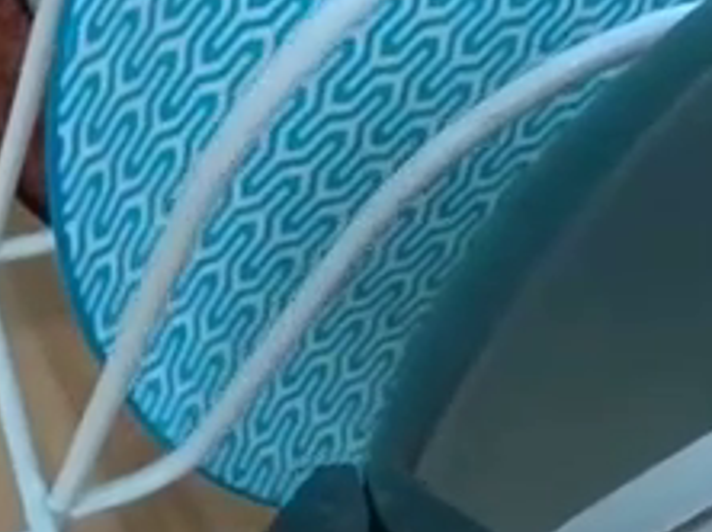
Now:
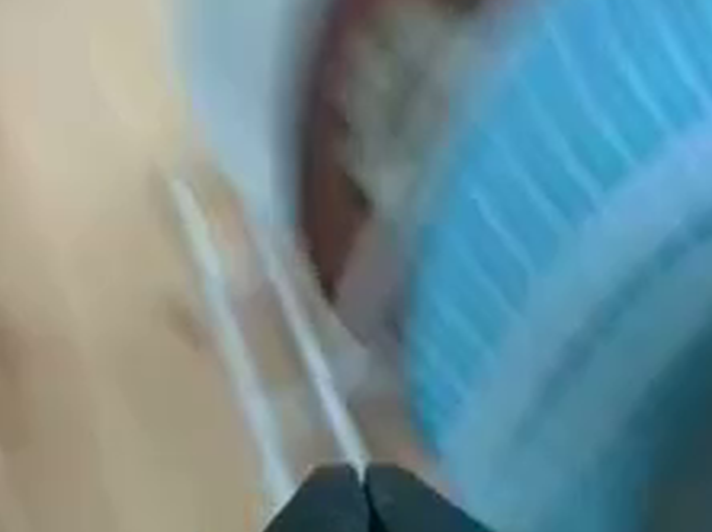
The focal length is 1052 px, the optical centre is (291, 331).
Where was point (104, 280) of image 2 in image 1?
out of view
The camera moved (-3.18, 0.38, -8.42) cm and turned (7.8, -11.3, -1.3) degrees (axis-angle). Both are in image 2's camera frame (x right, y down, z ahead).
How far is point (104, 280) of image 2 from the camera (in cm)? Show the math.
In image 1: out of view, so can't triangulate
Depth by eye ≈ 39.6 cm
